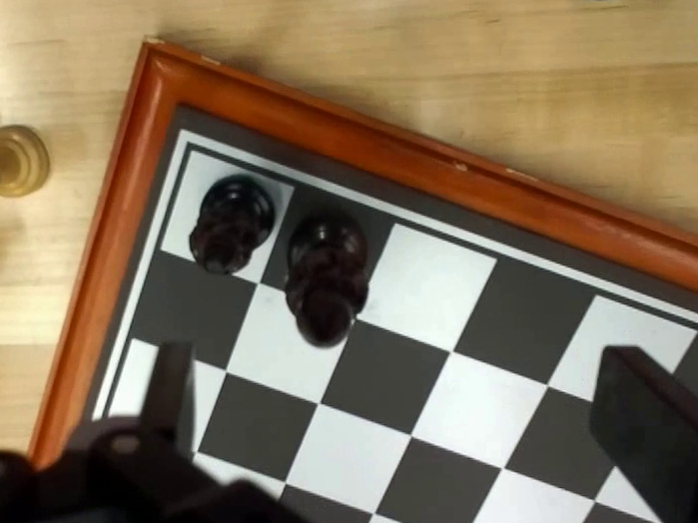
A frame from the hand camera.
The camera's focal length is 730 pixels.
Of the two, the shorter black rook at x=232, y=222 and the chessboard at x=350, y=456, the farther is the chessboard.
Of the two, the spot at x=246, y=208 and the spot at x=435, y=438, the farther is the spot at x=435, y=438.
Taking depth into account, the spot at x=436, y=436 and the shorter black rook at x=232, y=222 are 13.3 centimetres apart.
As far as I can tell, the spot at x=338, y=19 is 27.3 centimetres from the camera.
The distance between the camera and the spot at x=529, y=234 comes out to 27.6 centimetres.
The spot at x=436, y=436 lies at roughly 29.9 centimetres from the camera.
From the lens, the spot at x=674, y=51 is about 27.9 centimetres away.
